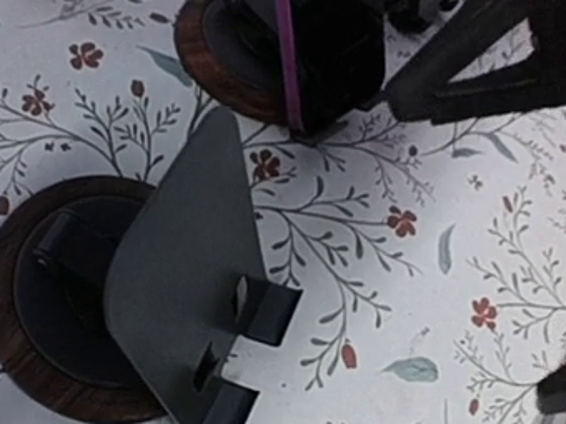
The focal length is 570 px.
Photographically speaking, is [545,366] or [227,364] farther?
[545,366]

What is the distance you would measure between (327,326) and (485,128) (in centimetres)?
18.7

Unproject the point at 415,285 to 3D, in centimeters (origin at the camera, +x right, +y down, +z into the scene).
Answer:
(6.2, 3.4, 25.9)

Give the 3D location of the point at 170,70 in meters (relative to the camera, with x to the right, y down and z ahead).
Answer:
(-0.052, -0.066, 0.256)

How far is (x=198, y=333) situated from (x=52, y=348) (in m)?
0.051

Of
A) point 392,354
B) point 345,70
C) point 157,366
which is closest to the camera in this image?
point 157,366

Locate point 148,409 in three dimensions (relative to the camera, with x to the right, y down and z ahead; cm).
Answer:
(-4.5, 6.7, 18.0)

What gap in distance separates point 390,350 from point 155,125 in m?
0.140

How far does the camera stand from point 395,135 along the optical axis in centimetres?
30.1

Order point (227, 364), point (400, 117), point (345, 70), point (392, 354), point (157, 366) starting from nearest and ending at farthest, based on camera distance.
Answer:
point (157, 366)
point (400, 117)
point (227, 364)
point (392, 354)
point (345, 70)

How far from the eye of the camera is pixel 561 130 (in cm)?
39.2

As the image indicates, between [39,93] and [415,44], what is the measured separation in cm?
23.9

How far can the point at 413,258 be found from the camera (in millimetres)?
266

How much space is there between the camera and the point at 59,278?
0.578 ft

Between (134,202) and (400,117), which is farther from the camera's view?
(134,202)

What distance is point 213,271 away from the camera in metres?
0.166

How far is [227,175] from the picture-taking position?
16.0 centimetres

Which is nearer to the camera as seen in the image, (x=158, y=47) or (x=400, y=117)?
(x=400, y=117)

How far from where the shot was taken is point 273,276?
0.750 feet

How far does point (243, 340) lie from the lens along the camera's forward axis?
0.691ft

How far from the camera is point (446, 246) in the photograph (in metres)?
0.280

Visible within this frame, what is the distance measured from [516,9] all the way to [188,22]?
0.548 feet

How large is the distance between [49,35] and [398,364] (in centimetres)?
21.4
